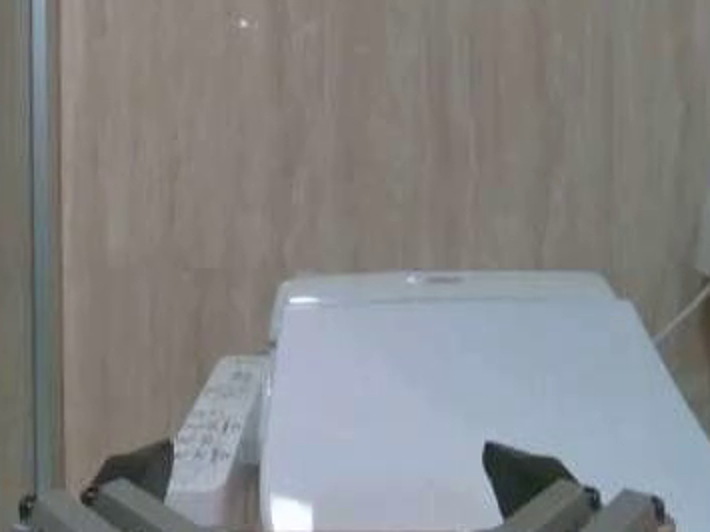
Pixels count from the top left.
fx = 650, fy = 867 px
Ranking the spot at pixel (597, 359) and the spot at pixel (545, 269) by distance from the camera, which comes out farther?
the spot at pixel (545, 269)
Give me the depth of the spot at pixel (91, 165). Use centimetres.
~101.1 cm
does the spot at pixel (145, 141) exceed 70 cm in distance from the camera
yes
